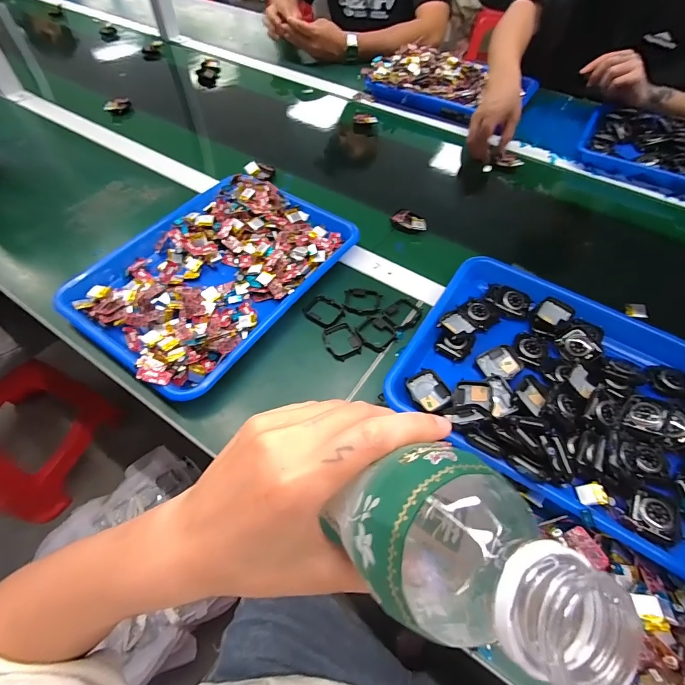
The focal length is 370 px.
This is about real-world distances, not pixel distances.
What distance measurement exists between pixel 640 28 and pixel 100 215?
1112mm

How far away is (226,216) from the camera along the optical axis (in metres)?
0.521

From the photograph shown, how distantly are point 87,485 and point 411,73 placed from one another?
1354mm

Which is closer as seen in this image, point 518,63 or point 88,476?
point 518,63

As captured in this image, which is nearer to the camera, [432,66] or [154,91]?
[432,66]

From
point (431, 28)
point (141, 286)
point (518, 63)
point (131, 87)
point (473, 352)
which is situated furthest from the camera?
point (131, 87)

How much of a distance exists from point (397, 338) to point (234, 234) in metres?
0.259

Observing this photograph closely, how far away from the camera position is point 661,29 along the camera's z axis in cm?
74.6

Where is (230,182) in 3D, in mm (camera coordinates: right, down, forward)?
(-168, -241, 562)

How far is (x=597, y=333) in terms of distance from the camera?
16.13 inches

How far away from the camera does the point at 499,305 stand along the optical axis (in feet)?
1.451

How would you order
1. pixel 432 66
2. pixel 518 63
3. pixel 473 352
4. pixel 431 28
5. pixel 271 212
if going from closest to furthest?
1. pixel 473 352
2. pixel 271 212
3. pixel 518 63
4. pixel 432 66
5. pixel 431 28

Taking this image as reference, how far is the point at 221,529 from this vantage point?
165 mm

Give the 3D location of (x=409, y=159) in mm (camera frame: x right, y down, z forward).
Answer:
(228, -619, 1270)

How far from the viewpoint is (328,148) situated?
142.5 cm

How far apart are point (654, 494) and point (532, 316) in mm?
202

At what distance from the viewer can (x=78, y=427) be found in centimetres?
106.9

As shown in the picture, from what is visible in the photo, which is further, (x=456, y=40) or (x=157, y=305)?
(x=456, y=40)

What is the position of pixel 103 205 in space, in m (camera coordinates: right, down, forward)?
(-0.416, -0.239, 0.652)

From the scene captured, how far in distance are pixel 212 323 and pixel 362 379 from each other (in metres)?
0.183

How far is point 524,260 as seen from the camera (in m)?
1.140

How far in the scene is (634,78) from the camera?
66.8cm

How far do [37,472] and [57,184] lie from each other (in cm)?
73.2
